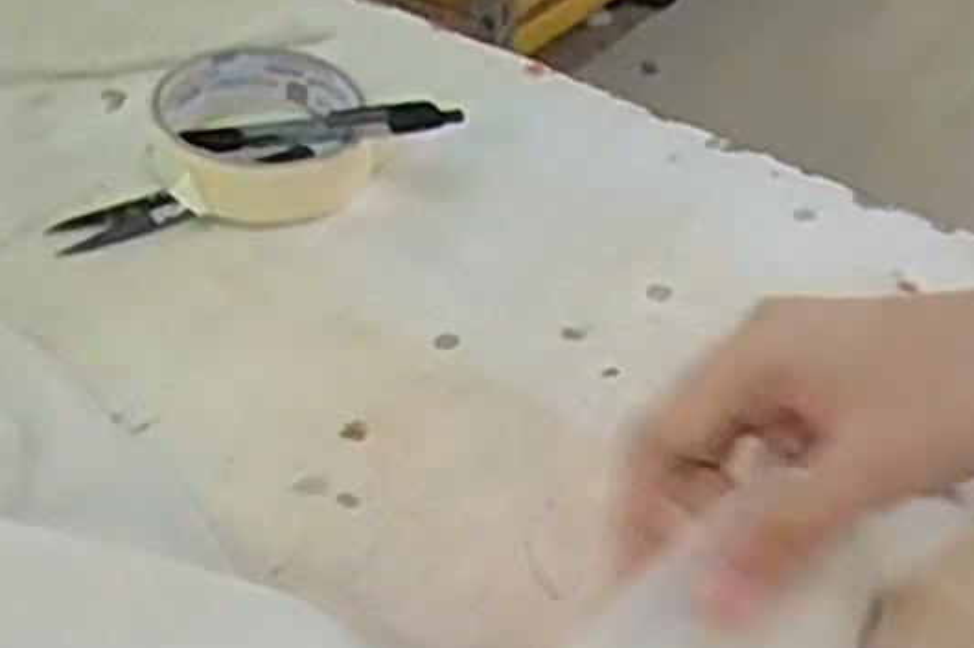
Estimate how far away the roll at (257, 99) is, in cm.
54.7
